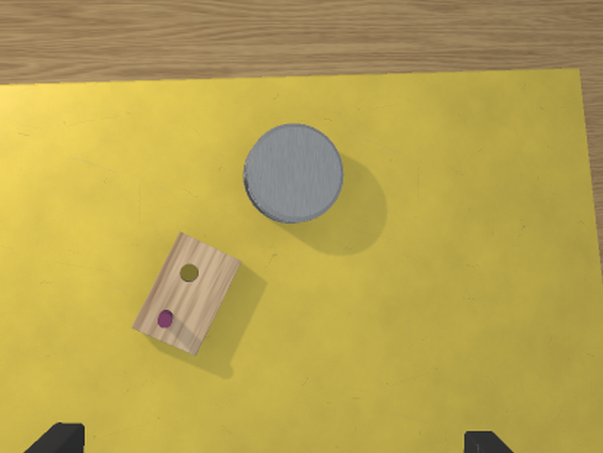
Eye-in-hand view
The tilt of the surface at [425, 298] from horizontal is 0°.
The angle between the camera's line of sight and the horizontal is 76°.
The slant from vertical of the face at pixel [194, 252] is 90°.
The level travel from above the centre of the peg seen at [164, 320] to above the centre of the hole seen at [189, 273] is 4 cm.
